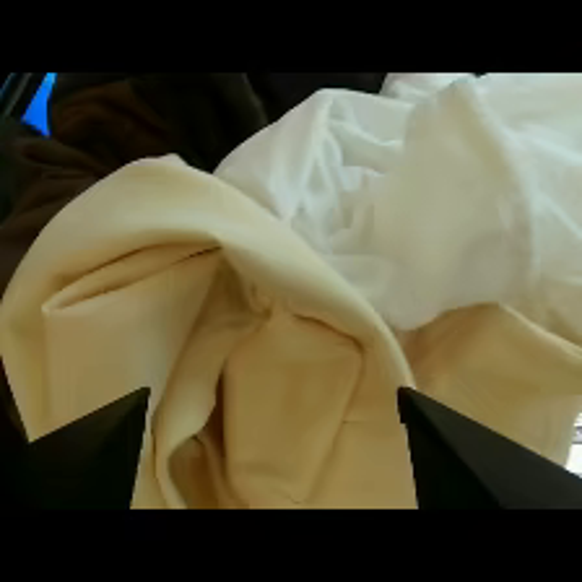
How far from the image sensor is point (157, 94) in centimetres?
33.7

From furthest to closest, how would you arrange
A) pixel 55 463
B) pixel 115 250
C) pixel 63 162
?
pixel 63 162 → pixel 115 250 → pixel 55 463

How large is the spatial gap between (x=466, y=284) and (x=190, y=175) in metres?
0.111

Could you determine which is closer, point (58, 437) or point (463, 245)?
point (58, 437)

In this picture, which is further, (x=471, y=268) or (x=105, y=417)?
(x=471, y=268)

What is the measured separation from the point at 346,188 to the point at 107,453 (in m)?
0.155

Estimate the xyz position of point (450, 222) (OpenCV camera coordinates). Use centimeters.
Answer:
(6.8, -3.0, 23.6)

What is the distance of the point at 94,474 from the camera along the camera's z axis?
12.8 cm

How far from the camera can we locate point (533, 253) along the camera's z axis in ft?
0.745

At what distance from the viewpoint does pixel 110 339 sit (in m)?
0.216

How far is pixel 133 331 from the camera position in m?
0.218

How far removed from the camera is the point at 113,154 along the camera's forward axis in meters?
0.343

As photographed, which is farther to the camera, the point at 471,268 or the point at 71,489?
the point at 471,268

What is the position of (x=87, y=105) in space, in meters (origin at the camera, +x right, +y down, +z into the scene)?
(-0.100, -0.107, 0.339)

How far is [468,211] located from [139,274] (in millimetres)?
125

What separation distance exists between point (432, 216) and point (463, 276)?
26 mm

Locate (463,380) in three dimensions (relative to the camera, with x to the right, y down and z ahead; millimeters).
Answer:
(76, 31, 245)

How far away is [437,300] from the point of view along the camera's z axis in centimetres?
23.3

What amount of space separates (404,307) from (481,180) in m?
0.058

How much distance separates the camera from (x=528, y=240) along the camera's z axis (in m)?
0.227

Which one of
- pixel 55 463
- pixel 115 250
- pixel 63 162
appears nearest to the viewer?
pixel 55 463

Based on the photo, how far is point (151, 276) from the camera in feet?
0.731

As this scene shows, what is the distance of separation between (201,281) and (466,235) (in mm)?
100
